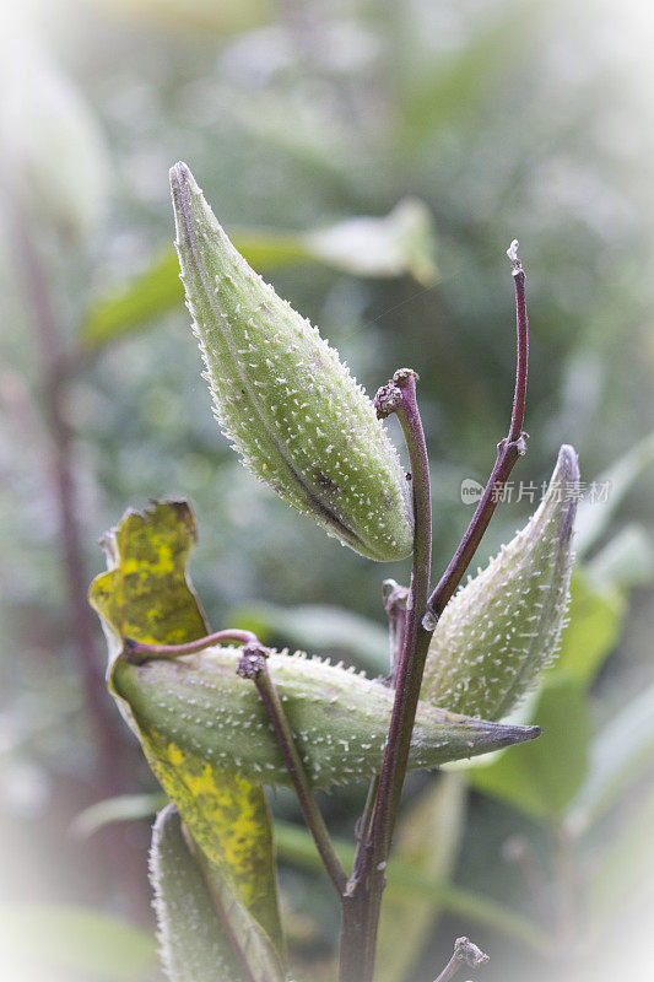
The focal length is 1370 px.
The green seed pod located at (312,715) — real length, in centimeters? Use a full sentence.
The estimated length of the green seed pod located at (312,715) is 9.1 cm.
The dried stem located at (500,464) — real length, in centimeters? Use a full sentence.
The estimated length of the dried stem located at (500,464) is 8.2 cm.
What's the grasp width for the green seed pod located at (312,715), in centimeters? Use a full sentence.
The green seed pod located at (312,715) is approximately 2.8 cm in width.
